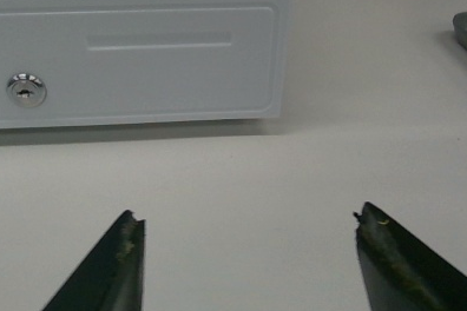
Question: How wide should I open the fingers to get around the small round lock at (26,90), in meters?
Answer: Probably around 0.022 meters.

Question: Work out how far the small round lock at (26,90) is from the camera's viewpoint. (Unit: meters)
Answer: That's 0.274 meters.

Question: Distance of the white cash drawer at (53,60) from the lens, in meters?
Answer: Roughly 0.269 meters from the viewpoint.

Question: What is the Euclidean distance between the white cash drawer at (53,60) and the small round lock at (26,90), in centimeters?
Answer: approx 2.4 centimeters

